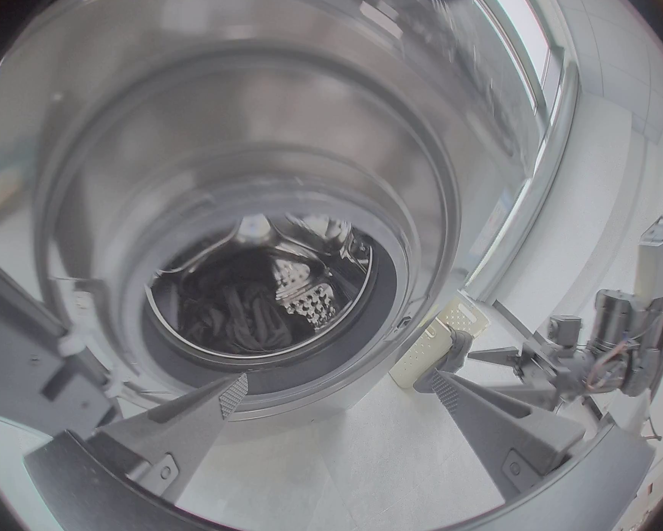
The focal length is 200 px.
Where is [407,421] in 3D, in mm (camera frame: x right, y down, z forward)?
(277, 565, 566)

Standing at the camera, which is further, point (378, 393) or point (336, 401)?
point (378, 393)

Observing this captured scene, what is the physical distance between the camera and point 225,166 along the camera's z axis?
92 millimetres

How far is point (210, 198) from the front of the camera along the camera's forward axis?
9.5 centimetres

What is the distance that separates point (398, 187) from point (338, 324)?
0.266 meters

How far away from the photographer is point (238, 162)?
3.68 inches

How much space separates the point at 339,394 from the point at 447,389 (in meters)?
0.364

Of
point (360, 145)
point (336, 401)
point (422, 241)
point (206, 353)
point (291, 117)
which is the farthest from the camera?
point (336, 401)

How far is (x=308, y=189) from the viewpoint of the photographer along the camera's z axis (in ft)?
0.383

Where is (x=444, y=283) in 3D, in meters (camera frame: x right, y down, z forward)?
(0.169, 0.025, 0.268)

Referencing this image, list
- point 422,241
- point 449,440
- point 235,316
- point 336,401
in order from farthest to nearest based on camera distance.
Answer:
point 449,440 → point 336,401 → point 235,316 → point 422,241

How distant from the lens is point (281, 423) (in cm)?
36.4

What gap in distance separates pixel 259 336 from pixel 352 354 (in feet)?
0.576

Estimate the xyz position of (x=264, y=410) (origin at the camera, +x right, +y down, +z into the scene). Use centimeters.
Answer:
(-11.7, 24.7, 28.0)

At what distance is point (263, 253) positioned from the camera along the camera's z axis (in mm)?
442

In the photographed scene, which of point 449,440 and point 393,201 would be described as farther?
point 449,440

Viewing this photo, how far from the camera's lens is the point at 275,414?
30.8 centimetres

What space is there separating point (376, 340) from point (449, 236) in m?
0.184

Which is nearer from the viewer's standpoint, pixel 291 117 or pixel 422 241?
pixel 291 117

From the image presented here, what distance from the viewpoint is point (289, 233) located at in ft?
1.465

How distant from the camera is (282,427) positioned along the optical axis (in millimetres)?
391

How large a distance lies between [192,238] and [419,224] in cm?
18.3

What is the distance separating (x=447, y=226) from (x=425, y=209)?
0.046 meters
